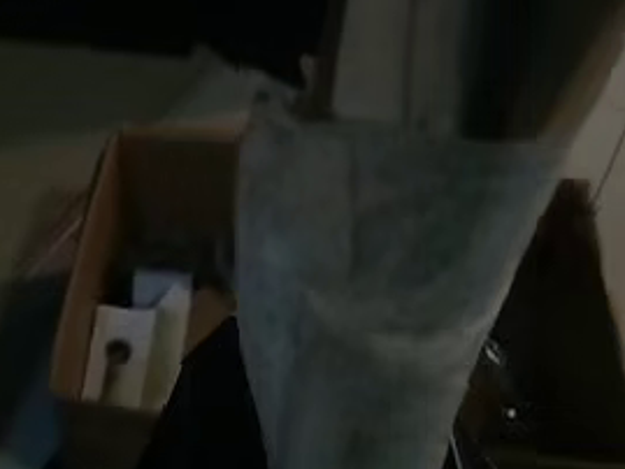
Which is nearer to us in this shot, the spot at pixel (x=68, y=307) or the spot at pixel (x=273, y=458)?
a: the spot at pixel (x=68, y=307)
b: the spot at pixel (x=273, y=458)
b
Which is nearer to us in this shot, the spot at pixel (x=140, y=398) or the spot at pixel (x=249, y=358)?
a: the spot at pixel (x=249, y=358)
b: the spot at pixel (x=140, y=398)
a
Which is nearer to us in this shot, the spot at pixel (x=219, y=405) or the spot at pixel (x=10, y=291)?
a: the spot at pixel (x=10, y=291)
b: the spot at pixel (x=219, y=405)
b
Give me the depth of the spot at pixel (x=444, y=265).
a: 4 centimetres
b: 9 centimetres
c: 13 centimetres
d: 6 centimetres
d
